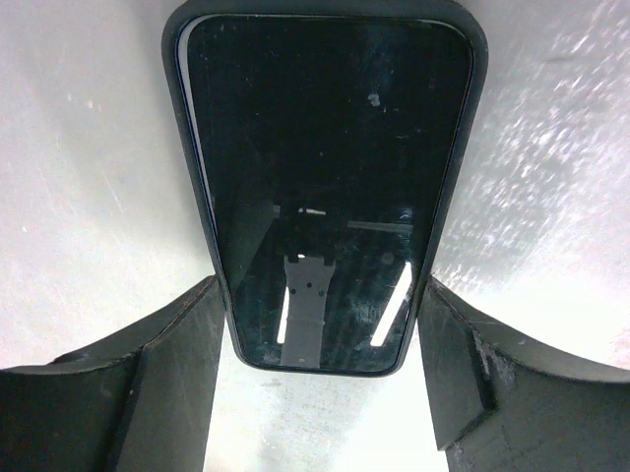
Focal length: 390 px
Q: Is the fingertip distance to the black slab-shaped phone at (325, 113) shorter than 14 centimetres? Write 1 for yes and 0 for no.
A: 1
